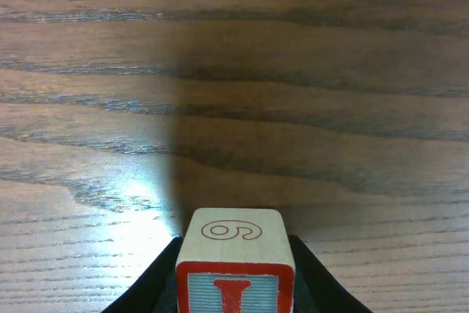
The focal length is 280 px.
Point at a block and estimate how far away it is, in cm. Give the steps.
Position in the image: (235, 262)
Edges: (177, 260), (293, 260)
Size in the image = 293 - 177 = 116 px
True size ≈ 2.9 cm
Distance from the camera = focal length · true size / size in the image = 280 · 2.9 / 116 = 7.0 cm
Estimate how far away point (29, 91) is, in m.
0.09
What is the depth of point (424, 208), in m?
0.10
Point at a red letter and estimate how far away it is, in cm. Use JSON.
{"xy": [231, 287], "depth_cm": 7.0}
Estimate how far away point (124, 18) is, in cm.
8.2
